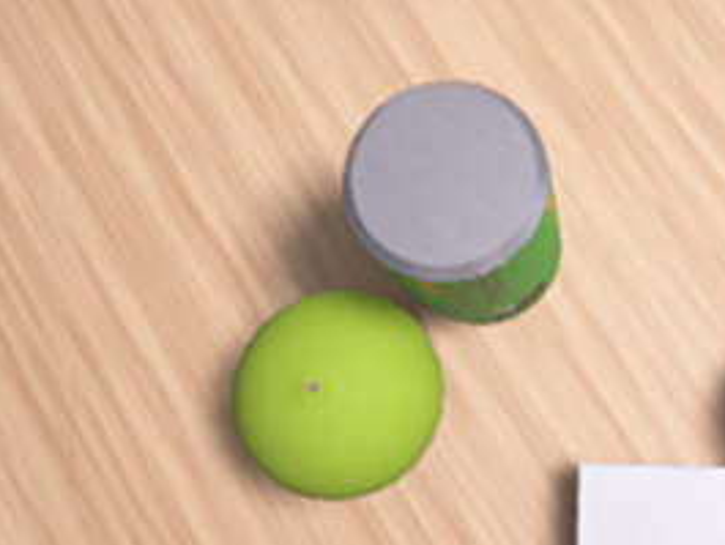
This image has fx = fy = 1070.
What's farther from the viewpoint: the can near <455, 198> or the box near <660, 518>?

the box

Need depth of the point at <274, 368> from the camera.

39 cm

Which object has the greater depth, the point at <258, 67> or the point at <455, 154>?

the point at <258, 67>

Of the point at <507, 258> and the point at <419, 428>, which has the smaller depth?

the point at <507, 258>

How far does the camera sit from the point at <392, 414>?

38 cm

